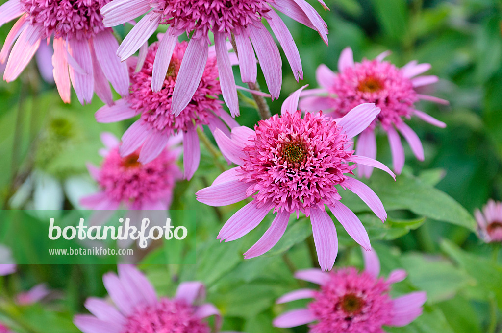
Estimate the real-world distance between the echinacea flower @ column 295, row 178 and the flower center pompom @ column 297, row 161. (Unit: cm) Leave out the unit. 0.7
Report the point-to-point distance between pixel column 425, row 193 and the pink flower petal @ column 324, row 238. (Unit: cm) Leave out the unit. 8.0
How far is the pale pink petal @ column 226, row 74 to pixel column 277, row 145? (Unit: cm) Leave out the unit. 3.8
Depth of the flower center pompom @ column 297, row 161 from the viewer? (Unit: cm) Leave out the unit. 25.3
